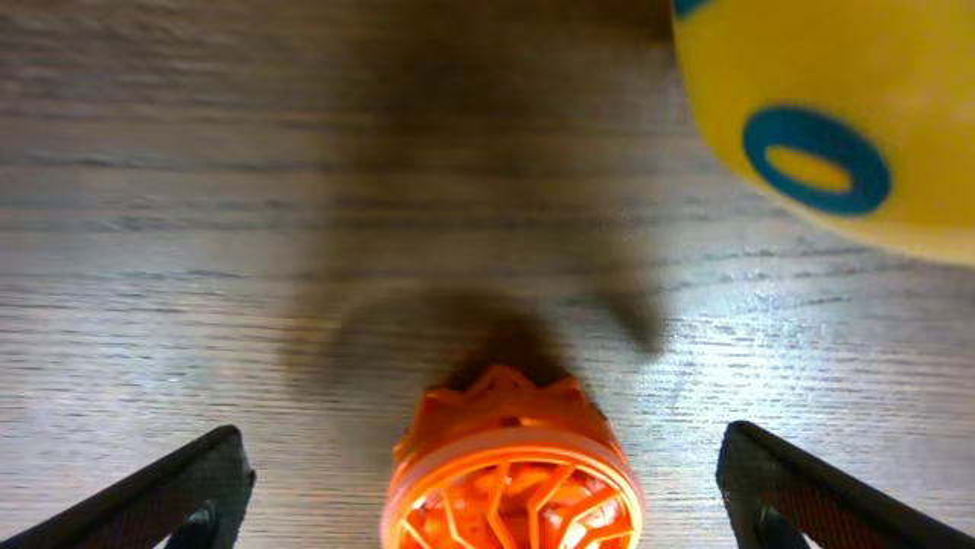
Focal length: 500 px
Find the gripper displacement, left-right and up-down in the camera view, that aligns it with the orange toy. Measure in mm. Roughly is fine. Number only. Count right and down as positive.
+6, +2
